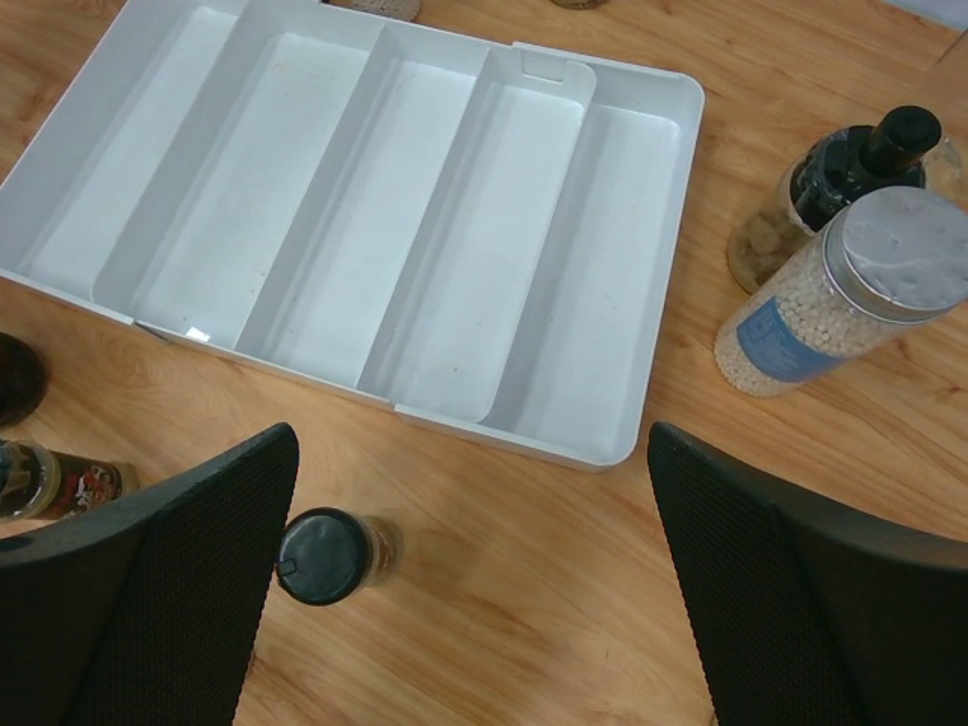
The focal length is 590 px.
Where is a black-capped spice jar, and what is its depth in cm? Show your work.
Location: (321, 555)
Opposite edges: (331, 606), (347, 512)
Size in the image = √((347 − 331)² + (606 − 512)²) = 95 px
Physical size ≈ 3.9 cm
Distance from the camera = focal length × physical size ÷ size in the image = 590 × 3.9 ÷ 95 = 24.2 cm
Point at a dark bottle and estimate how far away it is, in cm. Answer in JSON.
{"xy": [847, 165], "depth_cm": 28.6}
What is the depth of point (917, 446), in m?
0.356
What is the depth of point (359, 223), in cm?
40.9
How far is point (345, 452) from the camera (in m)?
0.368
